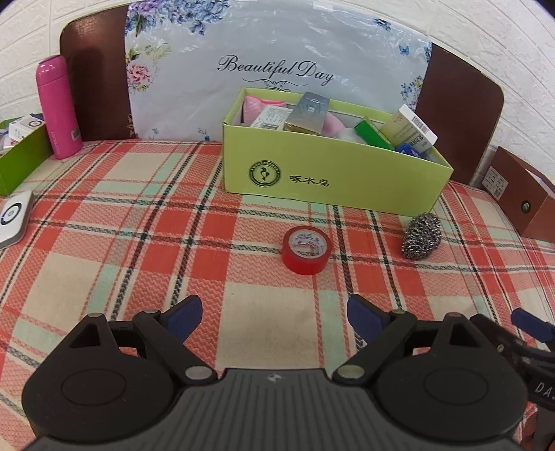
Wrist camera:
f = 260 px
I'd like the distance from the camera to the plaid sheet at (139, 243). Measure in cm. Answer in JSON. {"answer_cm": 24}
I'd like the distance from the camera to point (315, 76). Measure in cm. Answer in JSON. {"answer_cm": 33}
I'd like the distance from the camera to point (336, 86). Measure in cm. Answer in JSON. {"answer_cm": 34}
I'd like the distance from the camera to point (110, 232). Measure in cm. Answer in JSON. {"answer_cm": 24}
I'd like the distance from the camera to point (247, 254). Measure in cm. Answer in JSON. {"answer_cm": 25}
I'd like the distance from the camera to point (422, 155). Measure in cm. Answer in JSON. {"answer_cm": 31}
